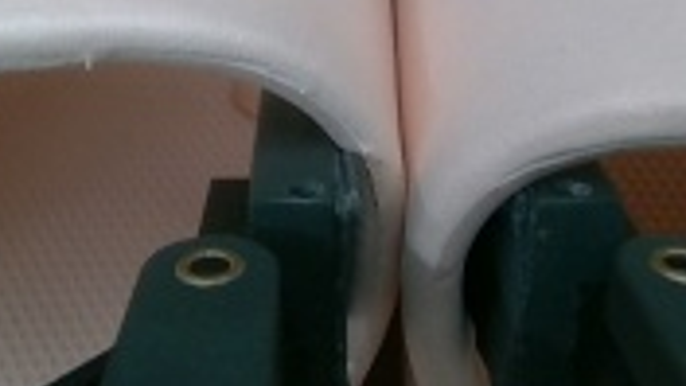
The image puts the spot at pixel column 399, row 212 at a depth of 3.5 inches.
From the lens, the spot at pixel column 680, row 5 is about 3.0 inches away.
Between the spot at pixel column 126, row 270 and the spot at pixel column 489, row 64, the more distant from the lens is the spot at pixel column 126, row 270.
